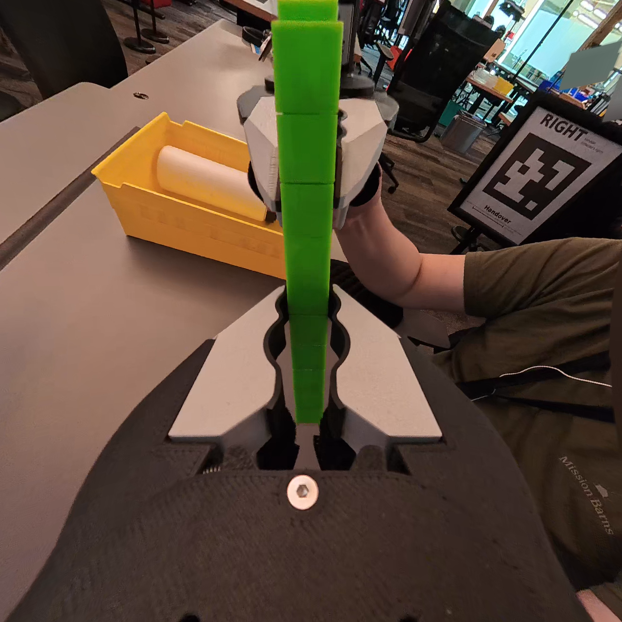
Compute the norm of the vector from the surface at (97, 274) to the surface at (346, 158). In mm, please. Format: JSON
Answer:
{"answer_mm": 389}
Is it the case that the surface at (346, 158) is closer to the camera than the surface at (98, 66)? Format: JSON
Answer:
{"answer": true}
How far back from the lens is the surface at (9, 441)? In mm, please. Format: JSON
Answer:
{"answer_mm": 237}
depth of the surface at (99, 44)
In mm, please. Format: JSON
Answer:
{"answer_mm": 790}
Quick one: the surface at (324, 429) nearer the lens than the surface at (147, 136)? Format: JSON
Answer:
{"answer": true}
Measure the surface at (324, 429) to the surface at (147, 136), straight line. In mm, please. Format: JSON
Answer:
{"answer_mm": 501}
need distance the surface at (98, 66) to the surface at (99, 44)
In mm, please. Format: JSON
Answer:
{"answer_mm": 68}
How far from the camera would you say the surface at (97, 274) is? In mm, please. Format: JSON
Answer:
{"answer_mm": 351}
